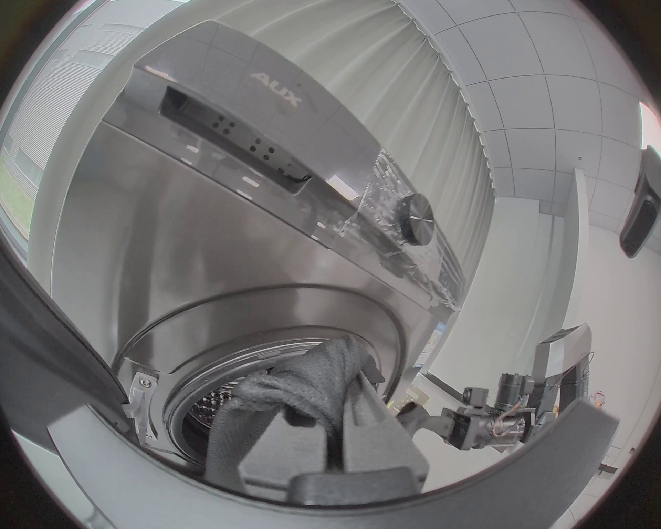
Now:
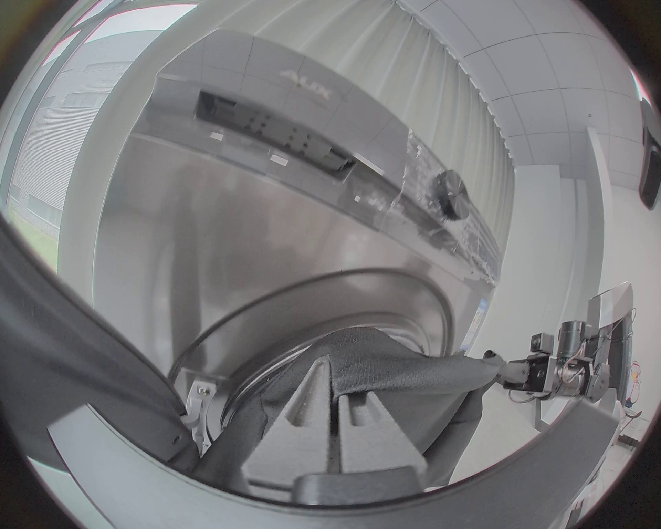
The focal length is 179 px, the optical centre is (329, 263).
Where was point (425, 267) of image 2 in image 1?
[378, 288]
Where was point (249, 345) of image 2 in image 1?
[191, 343]
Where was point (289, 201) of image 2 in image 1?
[242, 207]
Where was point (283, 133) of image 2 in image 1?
[247, 138]
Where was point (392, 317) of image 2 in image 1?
[342, 332]
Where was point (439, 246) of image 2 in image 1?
[395, 269]
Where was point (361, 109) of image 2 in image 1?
[333, 123]
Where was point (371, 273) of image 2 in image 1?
[320, 287]
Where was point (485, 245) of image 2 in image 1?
[447, 271]
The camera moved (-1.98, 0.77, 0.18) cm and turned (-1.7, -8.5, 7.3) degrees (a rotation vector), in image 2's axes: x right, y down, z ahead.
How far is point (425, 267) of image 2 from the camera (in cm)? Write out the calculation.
In image 1: (378, 288)
Lens distortion: too large to triangulate
Depth by eye ≈ 18.4 cm
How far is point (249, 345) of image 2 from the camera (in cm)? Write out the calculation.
In image 1: (191, 343)
Lens distortion: too large to triangulate
Depth by eye ≈ 13.5 cm
